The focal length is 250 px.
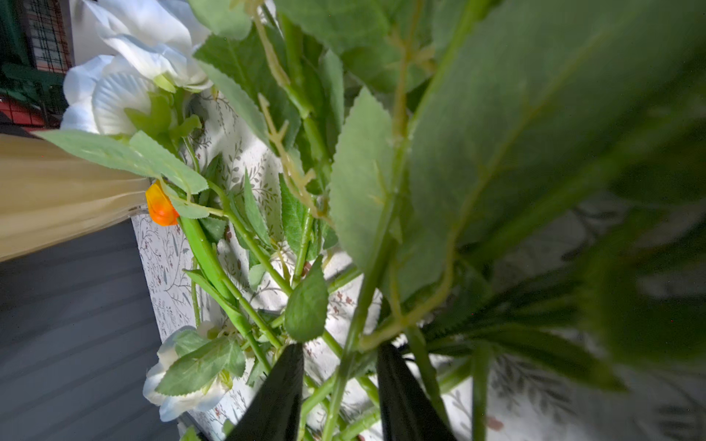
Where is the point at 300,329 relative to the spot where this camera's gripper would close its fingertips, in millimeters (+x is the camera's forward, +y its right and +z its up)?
(7, -18, 7)

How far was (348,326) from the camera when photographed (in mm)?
137

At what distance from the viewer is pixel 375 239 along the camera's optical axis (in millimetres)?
73

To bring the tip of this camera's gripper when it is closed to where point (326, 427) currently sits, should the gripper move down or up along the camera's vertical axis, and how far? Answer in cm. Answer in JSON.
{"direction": "down", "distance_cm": 3.6}

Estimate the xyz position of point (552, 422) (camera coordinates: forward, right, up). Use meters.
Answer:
(0.081, 0.069, -0.063)

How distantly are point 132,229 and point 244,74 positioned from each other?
2.220 feet

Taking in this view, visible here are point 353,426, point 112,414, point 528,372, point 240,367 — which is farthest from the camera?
point 112,414

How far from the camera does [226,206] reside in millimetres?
172

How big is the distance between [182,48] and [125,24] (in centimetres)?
2.8

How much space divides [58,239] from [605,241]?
1.118 ft

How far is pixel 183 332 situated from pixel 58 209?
0.138 metres

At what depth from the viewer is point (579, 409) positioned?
7.5cm

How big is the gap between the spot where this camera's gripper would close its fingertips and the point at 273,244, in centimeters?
9.1

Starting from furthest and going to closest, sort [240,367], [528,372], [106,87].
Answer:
1. [240,367]
2. [106,87]
3. [528,372]

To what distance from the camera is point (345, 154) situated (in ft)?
0.236

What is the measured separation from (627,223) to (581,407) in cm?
5.5

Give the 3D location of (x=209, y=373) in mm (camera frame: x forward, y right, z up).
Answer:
(184, -99, -110)

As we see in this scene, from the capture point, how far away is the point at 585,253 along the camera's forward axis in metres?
0.068

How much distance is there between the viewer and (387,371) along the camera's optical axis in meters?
0.083

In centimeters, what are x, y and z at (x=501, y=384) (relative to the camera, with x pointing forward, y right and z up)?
(8.9, 5.8, -5.7)

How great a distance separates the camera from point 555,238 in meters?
0.073

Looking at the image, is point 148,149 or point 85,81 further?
point 85,81

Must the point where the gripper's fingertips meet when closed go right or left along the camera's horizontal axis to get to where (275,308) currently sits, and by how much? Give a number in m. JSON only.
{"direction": "left", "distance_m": 0.051}

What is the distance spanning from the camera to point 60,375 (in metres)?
0.462

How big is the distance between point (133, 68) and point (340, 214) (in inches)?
7.48

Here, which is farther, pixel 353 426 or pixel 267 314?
pixel 267 314

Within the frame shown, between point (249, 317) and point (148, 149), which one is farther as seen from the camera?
point (249, 317)
